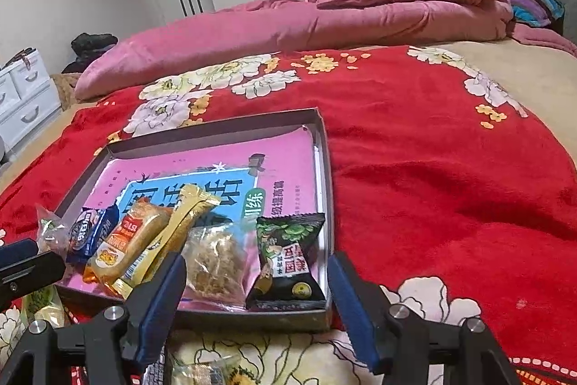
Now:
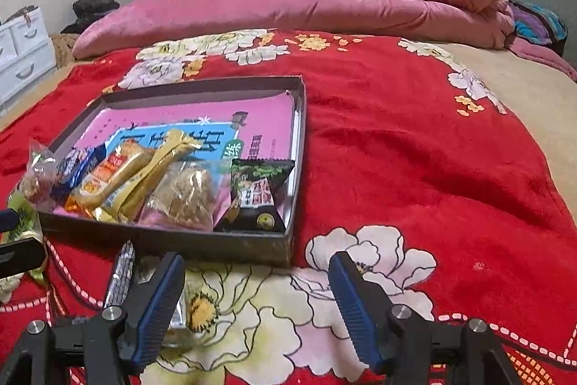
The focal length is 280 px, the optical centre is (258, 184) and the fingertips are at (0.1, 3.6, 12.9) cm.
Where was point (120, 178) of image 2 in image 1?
[137, 245]
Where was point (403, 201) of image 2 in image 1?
[440, 241]
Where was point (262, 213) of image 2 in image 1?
[298, 283]
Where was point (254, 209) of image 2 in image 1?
[288, 278]
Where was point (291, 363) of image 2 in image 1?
out of view
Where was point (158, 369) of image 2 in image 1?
out of view
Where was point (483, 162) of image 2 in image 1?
[515, 180]
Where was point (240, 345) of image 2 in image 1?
out of view
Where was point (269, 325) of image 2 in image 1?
out of view
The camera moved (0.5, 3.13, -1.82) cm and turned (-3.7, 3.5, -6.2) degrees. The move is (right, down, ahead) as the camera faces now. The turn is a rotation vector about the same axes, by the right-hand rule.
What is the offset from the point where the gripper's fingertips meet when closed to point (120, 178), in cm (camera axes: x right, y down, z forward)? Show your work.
Same point in image 1: (137, 245)
Lens distortion: too large to triangulate
Depth ≈ 22.9 cm
Right of the camera ≈ -12.4 cm
Down from the camera ≈ -0.5 cm
From the fingertips = (right, down, depth) − fingertips = (-12.4, -0.5, 22.9) − (0.1, 3.6, 12.9) = (-12.5, -4.1, 10.0) cm
Would closing now pinch that exact spot? no
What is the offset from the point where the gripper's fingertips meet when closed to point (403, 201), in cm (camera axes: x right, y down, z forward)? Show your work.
Same point in image 1: (440, 241)
Lens distortion: too large to triangulate
Depth ≈ 21.2 cm
Right of the camera ≈ 12.1 cm
Down from the camera ≈ 1.4 cm
From the fingertips = (right, down, depth) − fingertips = (12.1, 1.4, 21.2) − (0.1, 3.6, 12.9) = (12.0, -2.2, 8.3) cm
Would closing now pinch that exact spot? no
